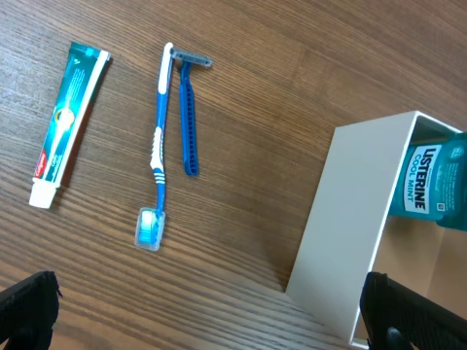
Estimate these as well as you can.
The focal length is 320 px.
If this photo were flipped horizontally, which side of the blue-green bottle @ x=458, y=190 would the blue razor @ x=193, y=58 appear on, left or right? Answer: Right
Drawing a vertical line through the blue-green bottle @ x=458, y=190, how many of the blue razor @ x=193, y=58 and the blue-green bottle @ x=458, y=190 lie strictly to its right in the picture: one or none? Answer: None
